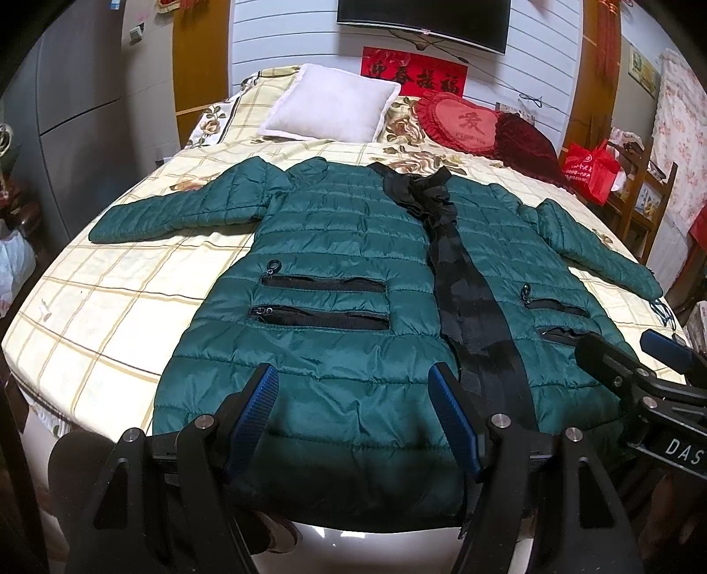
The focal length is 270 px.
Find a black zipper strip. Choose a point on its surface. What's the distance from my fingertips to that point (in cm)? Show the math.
Where the fingertips would meet: at (352, 367), depth ≈ 13.1 cm
Black zipper strip: at (283, 315), depth ≈ 21.3 cm
Forward = object depth − fingertip depth = 21.3 − 13.1 = 8.2 cm
Right of the fingertips ≈ -5.6 cm
Down from the fingertips ≈ -1.9 cm
Total distance = √(forward² + right² + down²) = √(8.2² + (-5.6)² + (-1.9)²) = 10.1 cm
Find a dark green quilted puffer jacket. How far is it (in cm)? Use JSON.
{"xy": [352, 451], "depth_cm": 13.7}
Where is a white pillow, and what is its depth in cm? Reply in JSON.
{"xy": [335, 104], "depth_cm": 74.6}
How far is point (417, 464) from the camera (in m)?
0.130
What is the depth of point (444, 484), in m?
0.120
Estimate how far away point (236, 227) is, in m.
0.364
